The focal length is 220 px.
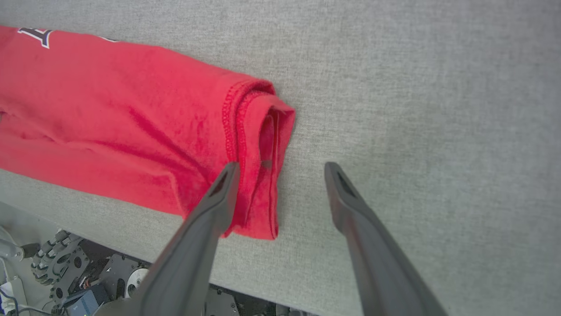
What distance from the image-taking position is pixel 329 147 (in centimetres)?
13.6

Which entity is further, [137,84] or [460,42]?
[137,84]

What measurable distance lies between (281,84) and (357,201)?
0.092 m

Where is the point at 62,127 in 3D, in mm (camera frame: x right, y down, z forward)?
(-192, -23, 182)

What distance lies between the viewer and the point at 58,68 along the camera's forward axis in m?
0.178

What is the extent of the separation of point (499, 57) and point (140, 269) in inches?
22.90

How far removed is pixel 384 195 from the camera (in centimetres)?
13.0

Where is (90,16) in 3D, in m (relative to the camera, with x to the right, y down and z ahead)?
(-0.167, -0.122, 0.181)

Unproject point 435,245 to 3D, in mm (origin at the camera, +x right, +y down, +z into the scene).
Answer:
(94, 54, 124)

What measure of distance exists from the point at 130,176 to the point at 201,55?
0.355 ft

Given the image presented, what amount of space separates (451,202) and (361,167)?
5.4cm

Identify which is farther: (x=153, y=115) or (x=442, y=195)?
(x=153, y=115)

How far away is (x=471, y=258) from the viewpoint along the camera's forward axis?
119mm

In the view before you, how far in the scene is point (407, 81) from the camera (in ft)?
0.408

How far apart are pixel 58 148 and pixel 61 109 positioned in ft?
0.115

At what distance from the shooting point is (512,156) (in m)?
0.112

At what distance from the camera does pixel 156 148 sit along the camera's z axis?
0.154m

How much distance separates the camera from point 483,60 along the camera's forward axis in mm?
115

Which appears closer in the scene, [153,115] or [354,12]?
[354,12]

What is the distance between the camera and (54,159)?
187mm

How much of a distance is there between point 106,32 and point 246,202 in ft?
0.616
